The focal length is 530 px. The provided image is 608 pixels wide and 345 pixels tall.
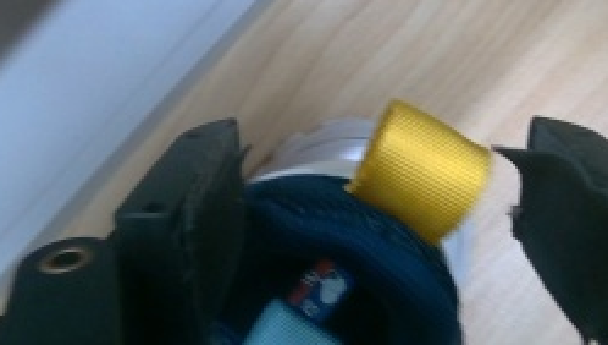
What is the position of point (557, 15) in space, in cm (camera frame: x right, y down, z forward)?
(10.1, -6.2, 20.1)

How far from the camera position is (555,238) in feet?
0.296

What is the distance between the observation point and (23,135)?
0.669 ft

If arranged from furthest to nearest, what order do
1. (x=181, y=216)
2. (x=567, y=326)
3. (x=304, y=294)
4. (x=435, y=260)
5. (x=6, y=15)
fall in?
(x=6, y=15), (x=567, y=326), (x=304, y=294), (x=435, y=260), (x=181, y=216)

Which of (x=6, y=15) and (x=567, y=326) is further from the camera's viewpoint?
(x=6, y=15)

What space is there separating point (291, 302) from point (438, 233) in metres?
0.043

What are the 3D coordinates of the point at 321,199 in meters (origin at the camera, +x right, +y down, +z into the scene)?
(0.004, 0.005, 0.105)

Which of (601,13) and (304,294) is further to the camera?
(601,13)

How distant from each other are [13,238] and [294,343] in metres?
0.125

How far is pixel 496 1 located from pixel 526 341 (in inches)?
5.14

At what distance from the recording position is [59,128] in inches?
8.02

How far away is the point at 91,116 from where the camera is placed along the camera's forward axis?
204mm

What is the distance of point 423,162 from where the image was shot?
0.092 metres

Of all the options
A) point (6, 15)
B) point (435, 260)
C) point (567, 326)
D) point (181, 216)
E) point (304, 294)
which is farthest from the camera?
point (6, 15)

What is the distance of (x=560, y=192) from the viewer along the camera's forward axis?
88mm

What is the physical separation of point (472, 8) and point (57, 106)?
163mm

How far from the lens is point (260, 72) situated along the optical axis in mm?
206

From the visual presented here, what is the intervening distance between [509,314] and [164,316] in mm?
149

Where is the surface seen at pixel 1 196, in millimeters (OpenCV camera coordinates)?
(-109, 9, 201)

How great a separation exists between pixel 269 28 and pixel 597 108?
0.429 feet

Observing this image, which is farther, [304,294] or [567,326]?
[567,326]

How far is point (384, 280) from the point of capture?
0.100 metres

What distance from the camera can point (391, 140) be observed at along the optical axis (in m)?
0.093
